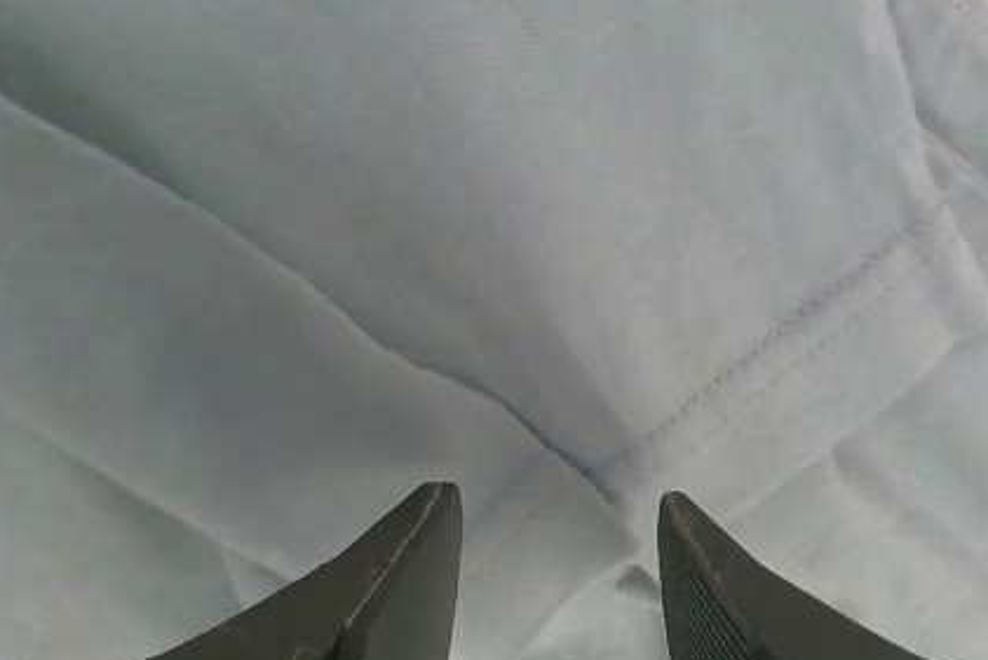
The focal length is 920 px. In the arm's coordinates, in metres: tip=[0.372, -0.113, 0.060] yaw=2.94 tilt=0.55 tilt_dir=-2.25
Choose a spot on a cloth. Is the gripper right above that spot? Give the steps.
Cloth: pixel (287, 174)
Going straight down, the gripper lands at: (525, 467)
Offset right in the image ≈ -0.036 m
Offset up in the image ≈ 0.052 m
Image right, in the arm's axes = (cos(yaw), sin(yaw)) = (cos(2.94), sin(2.94)) = (-0.980, 0.200)
Image up, in the arm's axes = (-sin(yaw), cos(yaw)) = (-0.200, -0.980)
Move = offset right · image right + offset up · image up = -0.036 · (-0.980, 0.200) + 0.052 · (-0.200, -0.980) = (0.025, -0.058) m
Target = tip + move = (0.372, -0.113) + (0.025, -0.058) = (0.397, -0.171) m
Distance to move = √(0.025² + (-0.058)²) = 0.063 m
Lined up (within 0.02 m)? 0.063 ≥ 0.02, so no
